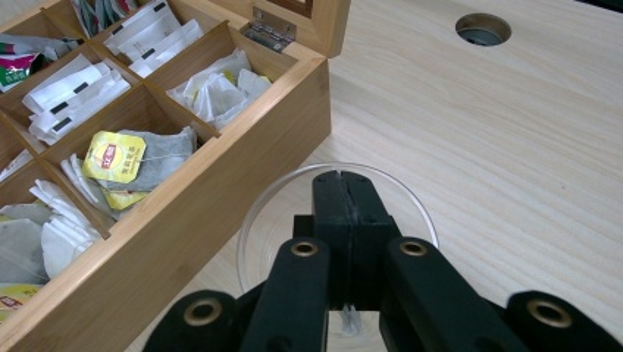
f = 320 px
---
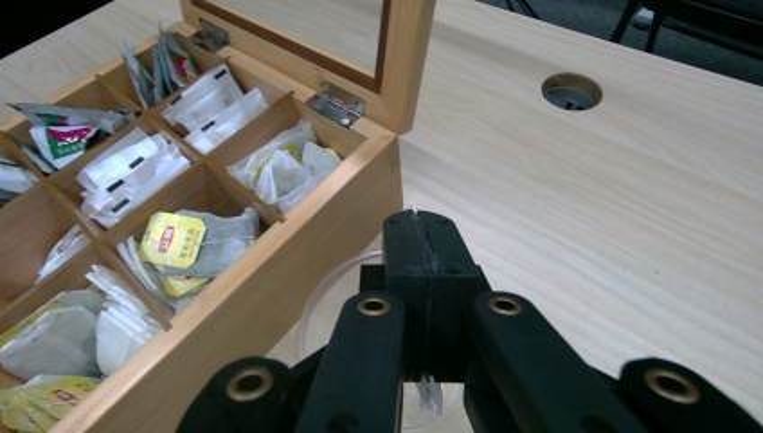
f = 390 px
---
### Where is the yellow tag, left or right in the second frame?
left

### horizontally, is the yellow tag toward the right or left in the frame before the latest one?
left

